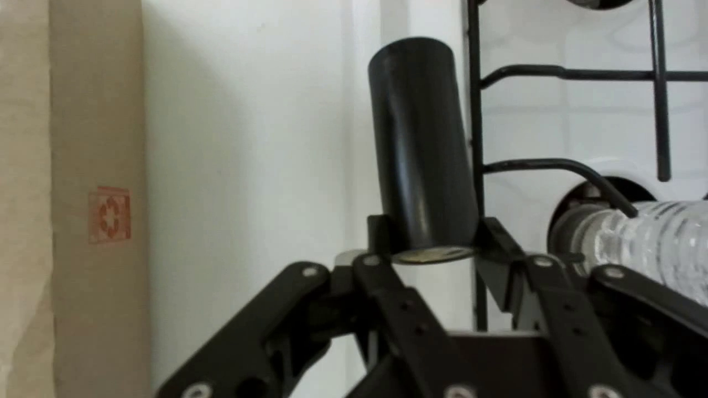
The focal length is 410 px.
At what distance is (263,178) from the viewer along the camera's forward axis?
211 millimetres

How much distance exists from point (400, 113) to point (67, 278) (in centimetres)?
13.1

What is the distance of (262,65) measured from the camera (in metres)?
0.212

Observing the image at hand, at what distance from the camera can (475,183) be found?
0.271 m

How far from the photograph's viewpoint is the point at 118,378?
16.2cm

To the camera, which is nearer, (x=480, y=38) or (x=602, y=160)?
(x=480, y=38)

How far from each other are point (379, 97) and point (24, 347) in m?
0.150

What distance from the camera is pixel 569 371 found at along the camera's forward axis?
74mm

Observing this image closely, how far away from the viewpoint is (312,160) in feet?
0.704

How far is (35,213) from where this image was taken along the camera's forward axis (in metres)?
0.123

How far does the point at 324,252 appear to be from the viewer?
0.214 metres

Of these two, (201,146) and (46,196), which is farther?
(201,146)

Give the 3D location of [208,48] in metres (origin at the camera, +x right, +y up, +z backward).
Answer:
(-0.076, 0.079, -0.209)

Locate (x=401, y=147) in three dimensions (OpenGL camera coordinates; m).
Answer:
(0.018, 0.022, -0.164)

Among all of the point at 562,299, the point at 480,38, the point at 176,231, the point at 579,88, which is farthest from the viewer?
the point at 579,88

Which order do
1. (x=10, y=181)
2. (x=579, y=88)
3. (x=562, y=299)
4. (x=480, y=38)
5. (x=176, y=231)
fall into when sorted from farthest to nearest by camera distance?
(x=579, y=88)
(x=480, y=38)
(x=176, y=231)
(x=10, y=181)
(x=562, y=299)

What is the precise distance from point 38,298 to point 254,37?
15.2 cm

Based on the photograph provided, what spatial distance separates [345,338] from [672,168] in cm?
28.8

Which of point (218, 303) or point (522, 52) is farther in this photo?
point (522, 52)

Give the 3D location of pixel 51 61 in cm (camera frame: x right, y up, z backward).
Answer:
(-9.5, 4.4, -12.7)

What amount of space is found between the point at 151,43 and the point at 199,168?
0.221ft

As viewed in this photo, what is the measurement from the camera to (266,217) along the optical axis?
0.211 metres
